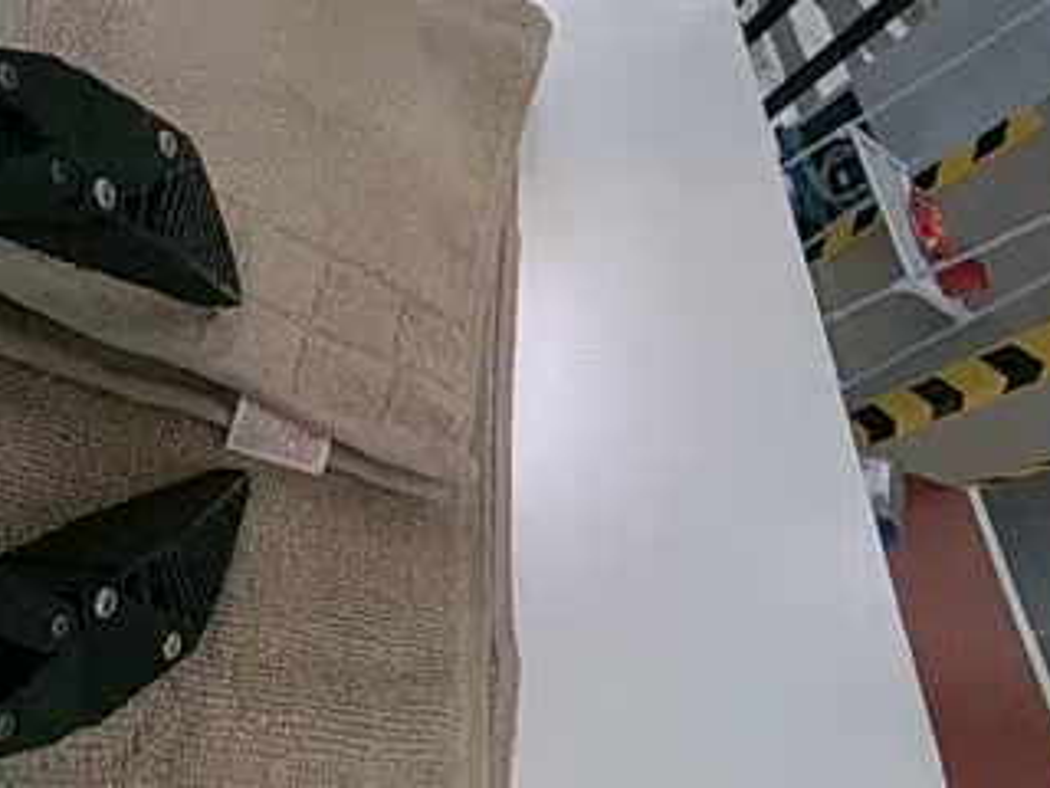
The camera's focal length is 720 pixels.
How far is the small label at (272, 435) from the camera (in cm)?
20.6
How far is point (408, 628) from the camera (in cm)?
20.9
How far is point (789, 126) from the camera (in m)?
2.75
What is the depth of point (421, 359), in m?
0.24
